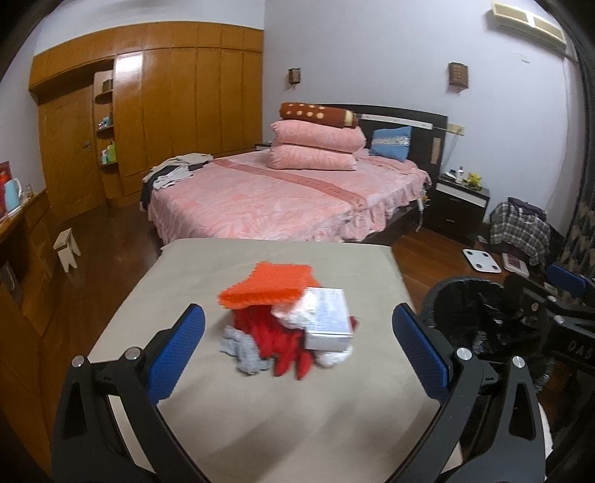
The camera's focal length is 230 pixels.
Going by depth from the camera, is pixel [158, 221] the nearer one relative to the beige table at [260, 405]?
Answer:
no
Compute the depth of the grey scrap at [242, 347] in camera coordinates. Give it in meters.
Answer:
about 0.27 metres
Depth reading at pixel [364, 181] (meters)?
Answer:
about 1.32 metres
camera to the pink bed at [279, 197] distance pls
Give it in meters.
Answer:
about 1.01 metres
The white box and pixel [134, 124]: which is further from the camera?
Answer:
pixel [134, 124]
